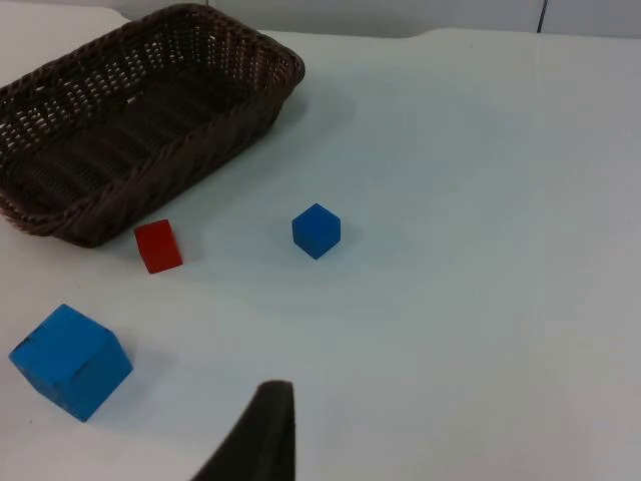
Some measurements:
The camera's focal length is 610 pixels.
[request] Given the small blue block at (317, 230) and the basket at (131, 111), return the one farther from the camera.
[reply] basket
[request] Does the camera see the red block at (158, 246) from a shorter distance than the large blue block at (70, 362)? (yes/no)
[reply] No
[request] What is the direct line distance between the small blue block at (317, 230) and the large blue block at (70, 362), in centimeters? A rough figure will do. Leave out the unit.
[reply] 20
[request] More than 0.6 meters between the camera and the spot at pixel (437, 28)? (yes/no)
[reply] Yes
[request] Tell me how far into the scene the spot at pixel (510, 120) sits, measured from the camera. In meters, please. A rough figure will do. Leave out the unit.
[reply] 0.61
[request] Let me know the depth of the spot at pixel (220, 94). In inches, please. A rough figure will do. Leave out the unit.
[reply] 26
